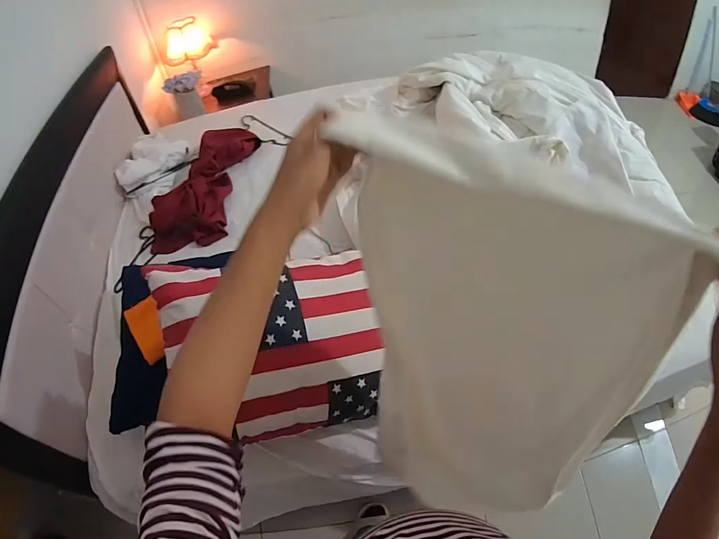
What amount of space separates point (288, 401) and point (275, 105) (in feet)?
4.478

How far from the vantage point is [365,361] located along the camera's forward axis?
76.5cm

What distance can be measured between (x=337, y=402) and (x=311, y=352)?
0.406 ft

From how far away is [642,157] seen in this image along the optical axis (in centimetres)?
110.0

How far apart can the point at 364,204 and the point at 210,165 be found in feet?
3.297

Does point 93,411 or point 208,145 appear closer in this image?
point 93,411

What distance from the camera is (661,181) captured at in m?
1.047

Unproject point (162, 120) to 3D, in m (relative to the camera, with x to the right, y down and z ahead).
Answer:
(-1.030, -0.790, 1.946)

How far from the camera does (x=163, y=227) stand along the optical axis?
49.02 inches

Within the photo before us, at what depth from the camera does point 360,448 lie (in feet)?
2.745

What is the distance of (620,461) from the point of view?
116.4cm

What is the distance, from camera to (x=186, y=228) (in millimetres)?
1224

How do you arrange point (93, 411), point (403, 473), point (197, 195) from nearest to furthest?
point (403, 473), point (93, 411), point (197, 195)

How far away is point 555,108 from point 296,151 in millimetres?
1065

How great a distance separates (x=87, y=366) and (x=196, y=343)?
96.3cm

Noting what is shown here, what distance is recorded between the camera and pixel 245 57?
2165 millimetres

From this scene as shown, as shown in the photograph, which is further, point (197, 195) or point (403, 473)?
point (197, 195)

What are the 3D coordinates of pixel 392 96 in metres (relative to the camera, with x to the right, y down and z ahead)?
(0.123, -0.663, 1.517)

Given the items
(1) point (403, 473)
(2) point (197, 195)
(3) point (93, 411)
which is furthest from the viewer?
(2) point (197, 195)

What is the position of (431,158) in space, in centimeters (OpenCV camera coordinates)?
(6.6, -10.3, 37.8)

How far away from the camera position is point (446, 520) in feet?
1.232

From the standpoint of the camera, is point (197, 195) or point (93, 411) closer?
point (93, 411)

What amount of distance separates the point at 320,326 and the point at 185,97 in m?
1.701
